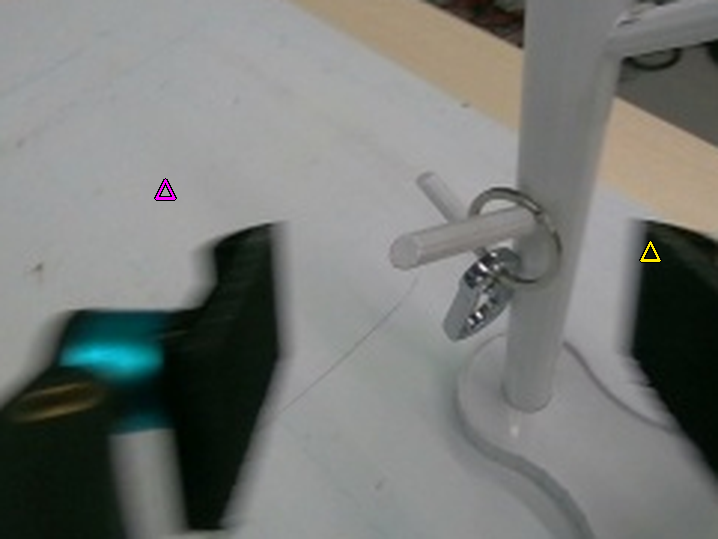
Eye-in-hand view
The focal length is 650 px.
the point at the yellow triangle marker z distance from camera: 9cm
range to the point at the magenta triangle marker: 38cm
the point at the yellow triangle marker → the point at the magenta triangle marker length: 33cm
